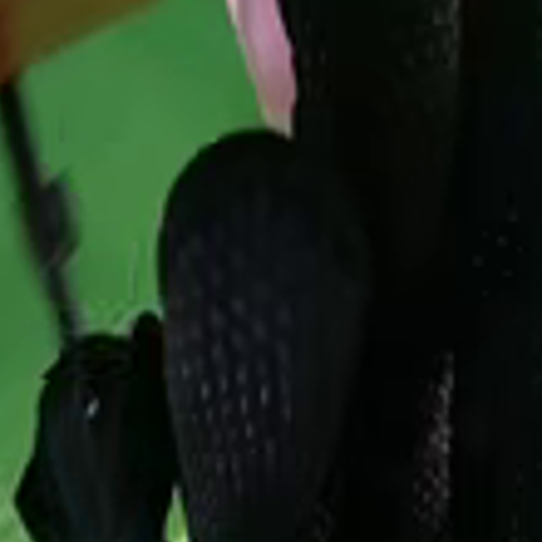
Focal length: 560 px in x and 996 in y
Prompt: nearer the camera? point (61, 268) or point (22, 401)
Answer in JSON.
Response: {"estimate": "point (61, 268)"}

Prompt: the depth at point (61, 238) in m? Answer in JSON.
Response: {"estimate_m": 0.387}

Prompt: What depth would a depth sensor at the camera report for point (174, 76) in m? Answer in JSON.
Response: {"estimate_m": 1.264}

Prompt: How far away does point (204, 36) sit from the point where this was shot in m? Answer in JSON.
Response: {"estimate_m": 1.298}

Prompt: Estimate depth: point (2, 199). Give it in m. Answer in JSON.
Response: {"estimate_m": 1.167}

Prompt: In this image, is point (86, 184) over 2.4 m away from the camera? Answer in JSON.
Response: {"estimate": false}

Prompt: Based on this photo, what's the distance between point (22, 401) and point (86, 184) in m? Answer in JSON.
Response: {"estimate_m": 0.288}

